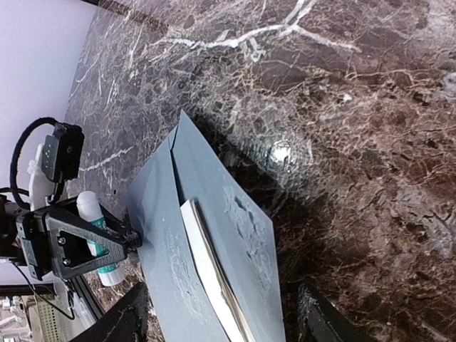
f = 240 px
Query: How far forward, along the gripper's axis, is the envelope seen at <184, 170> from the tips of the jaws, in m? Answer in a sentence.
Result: The forward distance from the fingertips along the approach axis to the envelope seen at <184, 170> is 0.098 m.
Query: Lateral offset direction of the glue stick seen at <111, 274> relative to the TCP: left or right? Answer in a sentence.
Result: Relative to the end effector, the glue stick seen at <111, 274> falls on the left.
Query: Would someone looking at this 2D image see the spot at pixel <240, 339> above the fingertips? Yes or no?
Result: No.
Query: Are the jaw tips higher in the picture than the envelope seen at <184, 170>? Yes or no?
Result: No.
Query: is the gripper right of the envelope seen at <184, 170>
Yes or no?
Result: yes
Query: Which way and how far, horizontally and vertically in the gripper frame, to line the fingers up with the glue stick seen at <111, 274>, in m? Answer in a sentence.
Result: It's 0.103 m left and 0.084 m down in the gripper's frame.
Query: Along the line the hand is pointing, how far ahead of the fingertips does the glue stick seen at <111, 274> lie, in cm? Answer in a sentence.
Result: Projected onto the approach axis, the distance from the fingertips to the glue stick seen at <111, 274> comes to 7.5 cm.
